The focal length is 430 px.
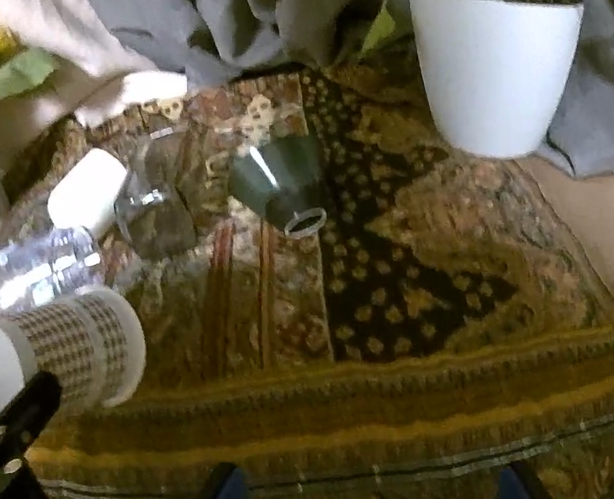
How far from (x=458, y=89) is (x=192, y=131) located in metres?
0.30

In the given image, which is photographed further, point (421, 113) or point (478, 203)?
point (421, 113)

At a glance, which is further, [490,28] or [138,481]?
[490,28]

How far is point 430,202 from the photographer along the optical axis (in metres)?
0.32

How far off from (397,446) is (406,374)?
0.04 m

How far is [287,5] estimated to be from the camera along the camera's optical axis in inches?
14.71

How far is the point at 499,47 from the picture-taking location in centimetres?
26.9

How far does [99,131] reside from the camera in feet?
1.80

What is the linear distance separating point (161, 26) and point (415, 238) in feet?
1.20

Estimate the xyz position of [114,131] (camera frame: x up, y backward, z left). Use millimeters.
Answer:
(177, -549, 269)

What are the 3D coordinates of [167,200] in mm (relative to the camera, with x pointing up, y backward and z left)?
(37, -289, 97)

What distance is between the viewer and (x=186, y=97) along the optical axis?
49.4 cm

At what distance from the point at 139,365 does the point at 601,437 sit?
0.841 ft

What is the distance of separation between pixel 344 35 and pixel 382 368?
0.37 metres

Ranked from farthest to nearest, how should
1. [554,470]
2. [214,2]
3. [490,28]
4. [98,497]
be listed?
[214,2]
[490,28]
[98,497]
[554,470]

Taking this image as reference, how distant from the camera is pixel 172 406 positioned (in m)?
0.23

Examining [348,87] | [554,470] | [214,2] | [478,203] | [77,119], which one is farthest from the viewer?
[77,119]

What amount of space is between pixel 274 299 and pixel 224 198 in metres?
0.13

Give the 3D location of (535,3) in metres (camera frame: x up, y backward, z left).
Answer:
(0.184, -0.236, -0.144)

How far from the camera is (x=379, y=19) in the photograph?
12.14 inches

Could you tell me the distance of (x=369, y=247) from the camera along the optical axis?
11.48 inches

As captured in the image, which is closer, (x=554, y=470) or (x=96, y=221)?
(x=554, y=470)

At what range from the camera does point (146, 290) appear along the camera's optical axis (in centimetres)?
30.5
